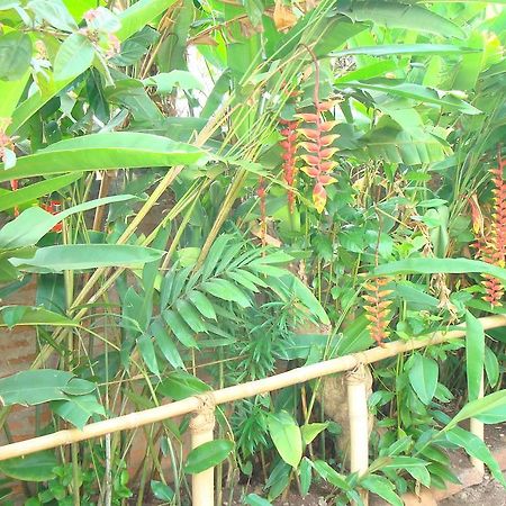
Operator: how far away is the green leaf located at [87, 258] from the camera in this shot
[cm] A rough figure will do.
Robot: 283 cm.
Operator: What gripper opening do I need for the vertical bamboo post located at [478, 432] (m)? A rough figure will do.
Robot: 0.07 m.
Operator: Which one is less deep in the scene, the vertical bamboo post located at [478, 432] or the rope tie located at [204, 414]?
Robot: The rope tie.
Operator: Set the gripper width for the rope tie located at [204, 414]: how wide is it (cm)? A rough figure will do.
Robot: 7 cm.
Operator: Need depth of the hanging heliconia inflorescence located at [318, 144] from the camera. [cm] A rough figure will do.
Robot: 305 cm.
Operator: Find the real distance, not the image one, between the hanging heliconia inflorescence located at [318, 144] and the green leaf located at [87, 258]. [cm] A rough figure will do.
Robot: 82 cm.
